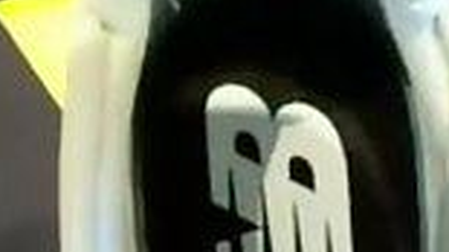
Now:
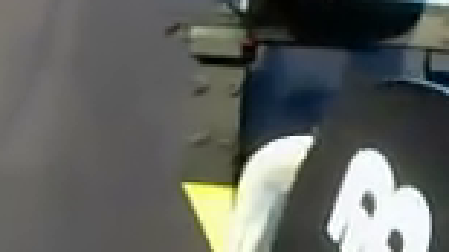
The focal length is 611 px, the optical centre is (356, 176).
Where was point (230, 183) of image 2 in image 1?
out of view
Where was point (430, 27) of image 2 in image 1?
out of view
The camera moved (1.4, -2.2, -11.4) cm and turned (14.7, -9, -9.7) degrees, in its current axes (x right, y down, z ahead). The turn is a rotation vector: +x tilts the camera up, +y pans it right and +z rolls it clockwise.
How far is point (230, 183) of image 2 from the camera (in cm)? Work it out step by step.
Same point in image 1: out of view, so can't triangulate
Depth ≈ 23.1 cm
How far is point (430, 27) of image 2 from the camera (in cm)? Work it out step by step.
Same point in image 1: out of view, so can't triangulate
Depth ≈ 22.0 cm
